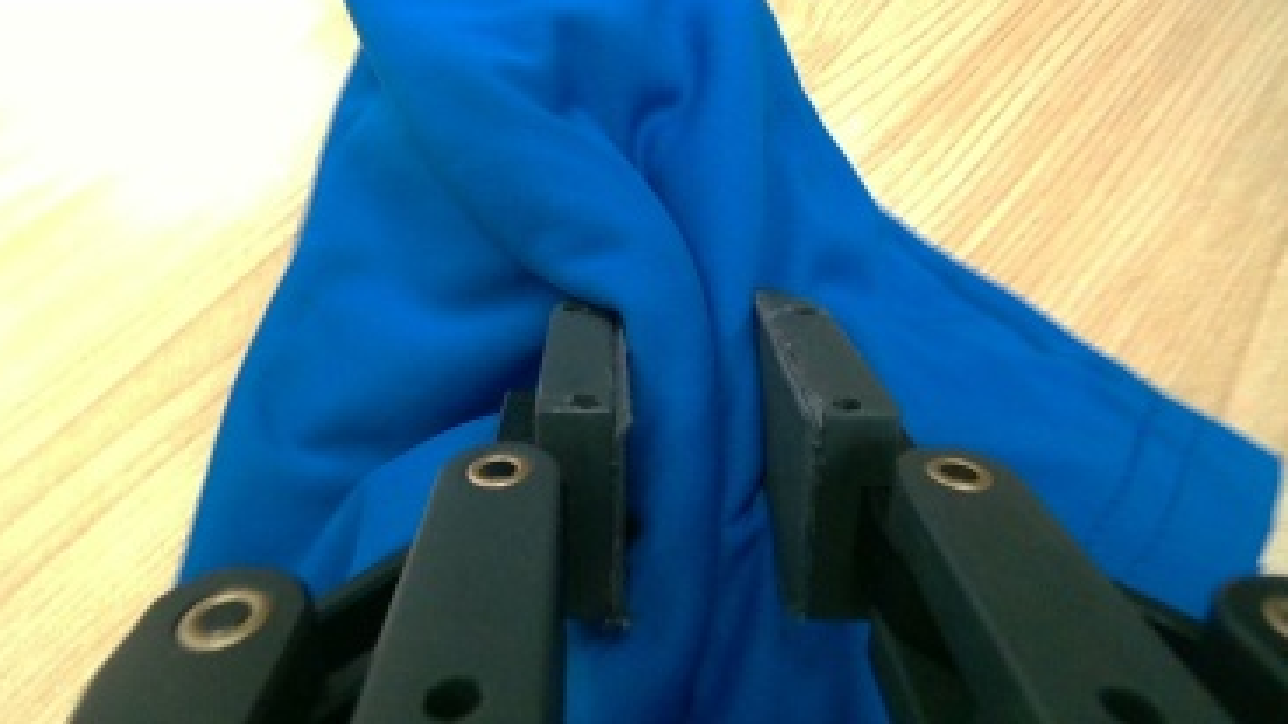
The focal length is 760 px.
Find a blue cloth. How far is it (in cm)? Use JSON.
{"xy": [579, 152], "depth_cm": 11.0}
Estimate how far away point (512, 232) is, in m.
0.108
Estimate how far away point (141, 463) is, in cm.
13.3
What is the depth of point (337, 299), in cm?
11.7
